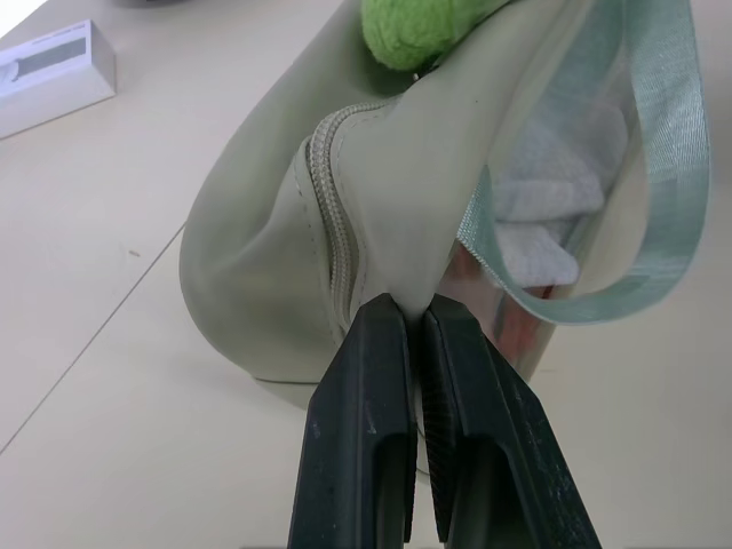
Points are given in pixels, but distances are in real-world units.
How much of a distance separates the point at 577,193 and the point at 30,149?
1.479ft

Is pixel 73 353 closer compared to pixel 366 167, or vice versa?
pixel 366 167

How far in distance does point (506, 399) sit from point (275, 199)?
0.248 ft

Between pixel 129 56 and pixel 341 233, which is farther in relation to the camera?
pixel 129 56

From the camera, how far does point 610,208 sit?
22.5 cm

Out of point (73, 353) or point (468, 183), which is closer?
point (468, 183)

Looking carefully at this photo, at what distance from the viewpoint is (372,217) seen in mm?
94

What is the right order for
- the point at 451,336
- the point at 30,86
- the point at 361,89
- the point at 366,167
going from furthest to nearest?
the point at 30,86 > the point at 361,89 > the point at 366,167 > the point at 451,336

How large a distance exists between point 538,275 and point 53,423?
0.276 meters

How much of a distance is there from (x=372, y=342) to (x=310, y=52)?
0.334ft

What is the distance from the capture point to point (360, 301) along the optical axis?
0.112 meters

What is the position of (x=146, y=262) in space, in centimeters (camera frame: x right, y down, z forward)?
(-14.8, -1.0, 30.2)

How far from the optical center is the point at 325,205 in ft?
0.338

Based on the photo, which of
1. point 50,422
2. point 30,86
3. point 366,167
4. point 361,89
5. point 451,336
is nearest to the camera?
point 451,336

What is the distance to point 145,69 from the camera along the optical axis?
42.4 centimetres

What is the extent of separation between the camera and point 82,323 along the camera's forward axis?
0.289 meters

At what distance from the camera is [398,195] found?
0.090 meters

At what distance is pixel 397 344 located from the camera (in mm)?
72

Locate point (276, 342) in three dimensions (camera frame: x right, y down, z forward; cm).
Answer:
(-2.7, 1.9, 13.4)

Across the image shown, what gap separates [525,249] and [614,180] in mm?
73

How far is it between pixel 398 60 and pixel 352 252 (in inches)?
2.23

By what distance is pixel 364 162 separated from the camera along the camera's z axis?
3.87 inches

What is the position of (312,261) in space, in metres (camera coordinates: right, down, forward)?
(-0.013, -0.004, 0.110)
